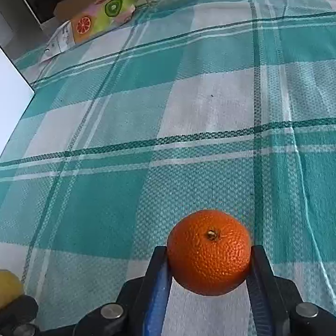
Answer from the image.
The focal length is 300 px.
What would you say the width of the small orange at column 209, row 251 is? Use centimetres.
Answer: I'd estimate 3.3 centimetres.
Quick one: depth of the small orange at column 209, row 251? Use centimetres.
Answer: I'd estimate 10.6 centimetres.
